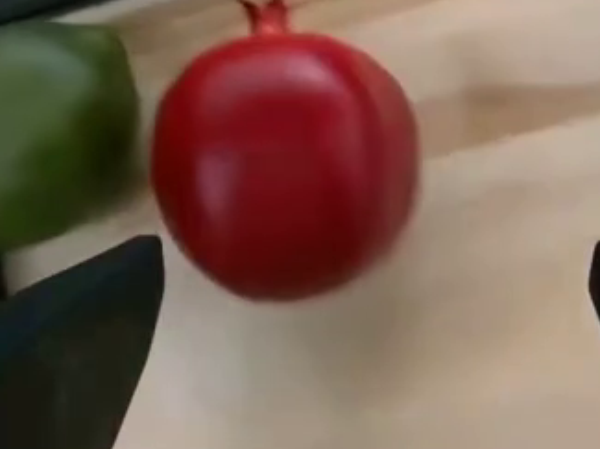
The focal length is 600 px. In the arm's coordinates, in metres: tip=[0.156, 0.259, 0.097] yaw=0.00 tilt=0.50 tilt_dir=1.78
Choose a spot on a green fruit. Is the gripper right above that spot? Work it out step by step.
Green fruit: at (28, 130)
Where the gripper would land: (400, 259)
Error right in the image ≈ -0.116 m
Error up in the image ≈ 0.041 m
Image right, in the arm's axes = (cos(yaw), sin(yaw)) = (cos(0.00), sin(0.00)) = (1.000, 0.000)
Image up, in the arm's axes = (-sin(yaw), cos(yaw)) = (0.000, 1.000)
Move = error right × image right + error up × image up = -0.116 × (1.000, 0.000) + 0.041 × (0.000, 1.000) = (-0.116, 0.041) m
New position = tip + move = (0.156, 0.259) + (-0.116, 0.041) = (0.040, 0.300) m
Distance to move = √((-0.116)² + 0.041²) = 0.123 m
Lined up (within 0.02 m)? 0.123 ≥ 0.02, so no
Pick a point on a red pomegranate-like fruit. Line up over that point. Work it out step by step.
Red pomegranate-like fruit: at (283, 167)
Where the gripper would land: (400, 259)
Error right in the image ≈ -0.030 m
Error up in the image ≈ 0.026 m
Image right, in the arm's axes = (cos(yaw), sin(yaw)) = (cos(0.00), sin(0.00)) = (1.000, 0.000)
Image up, in the arm's axes = (-sin(yaw), cos(yaw)) = (0.000, 1.000)
Move = error right × image right + error up × image up = -0.030 × (1.000, 0.000) + 0.026 × (0.000, 1.000) = (-0.030, 0.026) m
New position = tip + move = (0.156, 0.259) + (-0.030, 0.026) = (0.126, 0.285) m
Distance to move = √((-0.030)² + 0.026²) = 0.040 m
Already lined up (within 0.02 m)? 0.040 ≥ 0.02, so no
